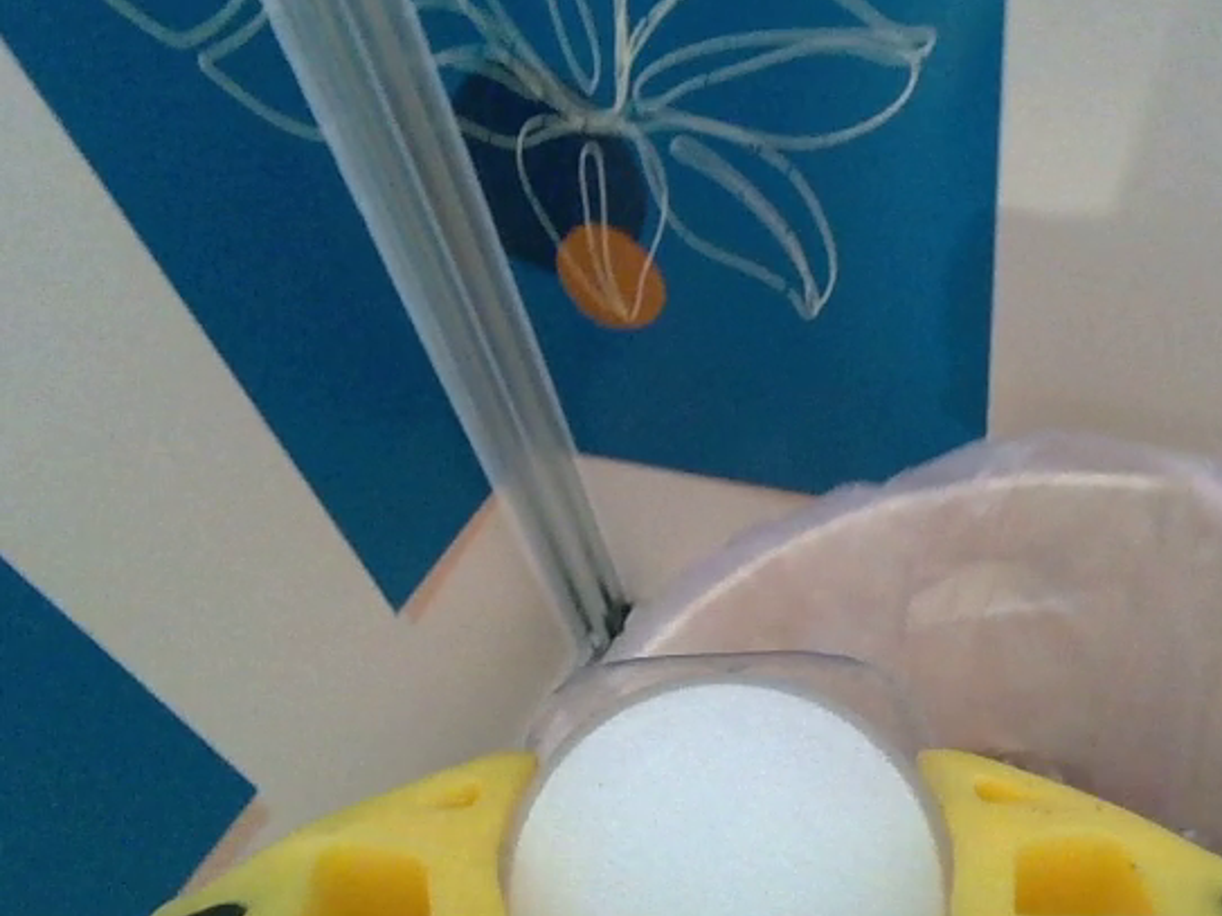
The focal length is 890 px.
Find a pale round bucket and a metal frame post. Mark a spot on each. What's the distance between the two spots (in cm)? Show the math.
Pale round bucket: at (1171, 590), depth ≈ 25.4 cm
Metal frame post: at (451, 320), depth ≈ 46.2 cm
Offset in the image plane ≈ 29.4 cm
Depth offset = 46.2 − 25.4 = 20.8 cm
Straight-line distance = √(offset in the image plane² + depth offset²) = √(29.4² + 20.8²) = 36.0 cm
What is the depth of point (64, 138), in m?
0.30
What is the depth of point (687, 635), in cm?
23.6
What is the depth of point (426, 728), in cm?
51.8
